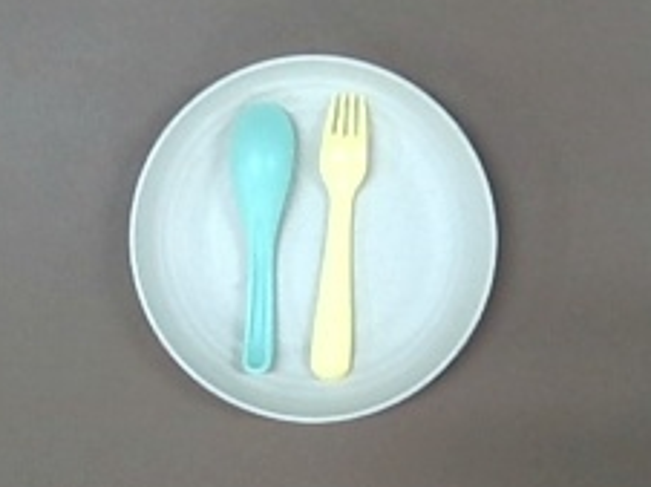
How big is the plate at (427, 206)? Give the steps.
Actual size: about 20.0 cm
Edges: (313, 56), (313, 422)
Size in pixels = 422 - 56 = 366 px
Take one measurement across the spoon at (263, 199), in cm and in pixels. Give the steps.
Actual size: about 14.7 cm
Edges: (263, 105), (263, 373)
Size in pixels = 373 - 105 = 268 px
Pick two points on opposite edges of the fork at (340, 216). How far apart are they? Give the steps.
Actual size: about 15.6 cm
Edges: (332, 379), (347, 94)
Size in pixels = sqrt((347 - 332)^2 + (379 - 94)^2) = 285 px
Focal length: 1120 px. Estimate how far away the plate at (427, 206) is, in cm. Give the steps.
Distance from the camera = focal length * actual size / size in pixels = 1120 * 20.0 / 366 = 61.2 cm
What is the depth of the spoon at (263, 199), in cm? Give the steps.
Distance from the camera = focal length * actual size / size in pixels = 1120 * 14.7 / 268 = 61.4 cm
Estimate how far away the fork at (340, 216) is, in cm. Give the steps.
Distance from the camera = focal length * actual size / size in pixels = 1120 * 15.6 / 285 = 61.3 cm
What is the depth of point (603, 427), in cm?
62.0
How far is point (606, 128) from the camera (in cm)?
61.6
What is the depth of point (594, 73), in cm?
61.6
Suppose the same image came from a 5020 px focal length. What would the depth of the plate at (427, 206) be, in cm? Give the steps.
Distance from the camera = focal length * actual size / size in pixels = 5020 * 20.0 / 366 = 274.3 cm
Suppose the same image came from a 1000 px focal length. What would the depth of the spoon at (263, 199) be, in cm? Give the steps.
Distance from the camera = focal length * actual size / size in pixels = 1000 * 14.7 / 268 = 54.9 cm
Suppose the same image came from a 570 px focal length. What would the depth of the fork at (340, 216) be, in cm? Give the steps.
Distance from the camera = focal length * actual size / size in pixels = 570 * 15.6 / 285 = 31.2 cm
